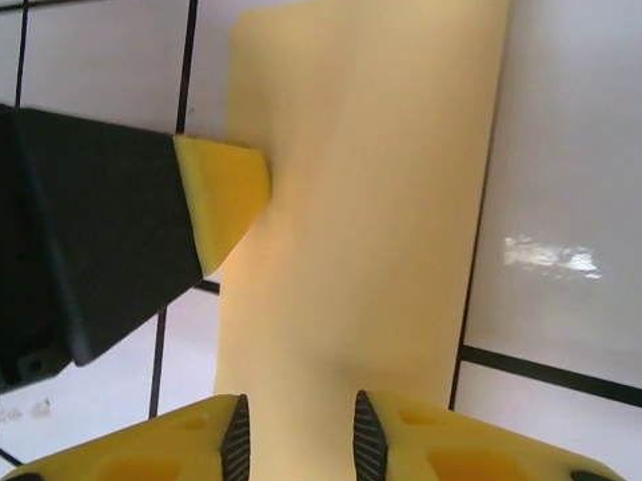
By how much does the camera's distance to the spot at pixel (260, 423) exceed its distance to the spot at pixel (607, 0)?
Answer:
4.5 cm
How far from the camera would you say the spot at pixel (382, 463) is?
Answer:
7.0 cm
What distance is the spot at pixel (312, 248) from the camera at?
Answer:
14.6 cm
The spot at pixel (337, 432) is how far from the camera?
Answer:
14.1 cm
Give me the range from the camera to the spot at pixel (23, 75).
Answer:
21.9 cm
